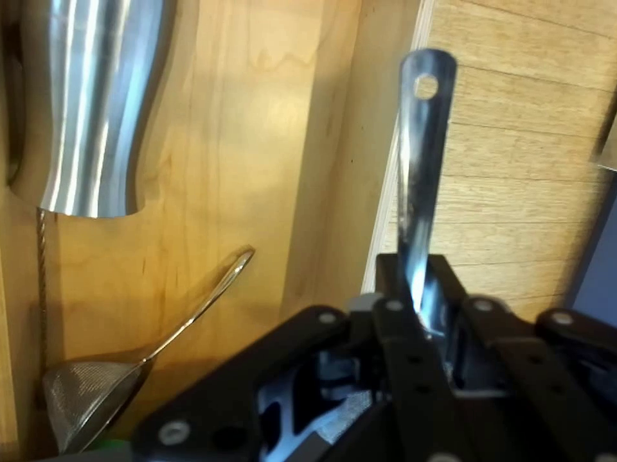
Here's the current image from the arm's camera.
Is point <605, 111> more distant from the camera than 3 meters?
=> No.
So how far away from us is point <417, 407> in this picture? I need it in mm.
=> 81 millimeters.
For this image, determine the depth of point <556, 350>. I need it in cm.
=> 11 centimeters.
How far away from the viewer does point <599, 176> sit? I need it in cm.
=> 146 centimeters.
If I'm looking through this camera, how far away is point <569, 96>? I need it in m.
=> 1.29 meters.
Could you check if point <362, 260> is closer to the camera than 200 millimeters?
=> No.
